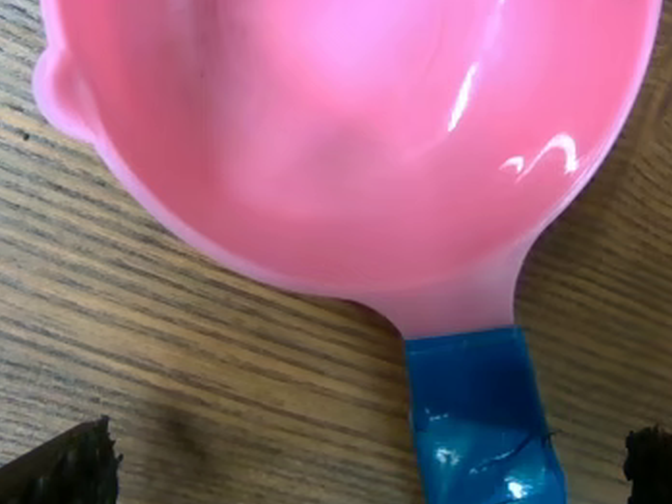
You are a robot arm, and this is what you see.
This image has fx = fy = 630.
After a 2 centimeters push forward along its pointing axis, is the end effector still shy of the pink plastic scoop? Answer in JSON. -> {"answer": true}
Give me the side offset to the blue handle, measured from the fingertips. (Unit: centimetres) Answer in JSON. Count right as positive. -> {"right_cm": 1.8}
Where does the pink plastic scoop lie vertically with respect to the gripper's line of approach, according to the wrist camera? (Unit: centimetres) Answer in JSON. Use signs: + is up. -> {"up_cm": 5.1}
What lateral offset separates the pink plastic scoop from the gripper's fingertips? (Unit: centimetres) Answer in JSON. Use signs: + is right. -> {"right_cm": -0.7}
